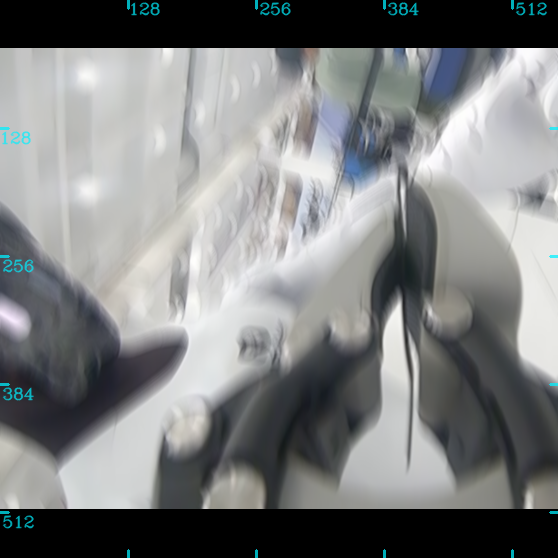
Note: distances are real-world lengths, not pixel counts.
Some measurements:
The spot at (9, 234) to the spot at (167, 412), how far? 252 millimetres
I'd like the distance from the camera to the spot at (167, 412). 476 millimetres
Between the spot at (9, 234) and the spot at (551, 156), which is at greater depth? the spot at (9, 234)
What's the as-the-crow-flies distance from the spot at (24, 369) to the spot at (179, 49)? 6154 millimetres
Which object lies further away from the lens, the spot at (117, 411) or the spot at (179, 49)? the spot at (179, 49)
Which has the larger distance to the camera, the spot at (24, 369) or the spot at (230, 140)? the spot at (230, 140)
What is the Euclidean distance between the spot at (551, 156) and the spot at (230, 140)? 6857 millimetres
